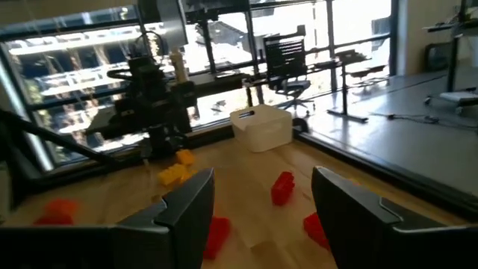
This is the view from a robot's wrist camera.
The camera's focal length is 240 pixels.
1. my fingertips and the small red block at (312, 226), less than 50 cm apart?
yes
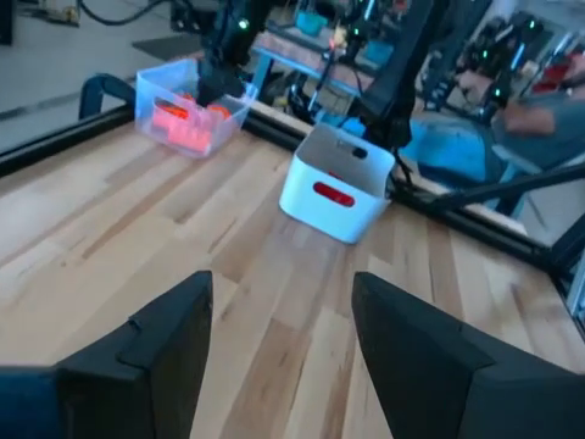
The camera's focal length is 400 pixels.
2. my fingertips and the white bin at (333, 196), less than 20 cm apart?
no
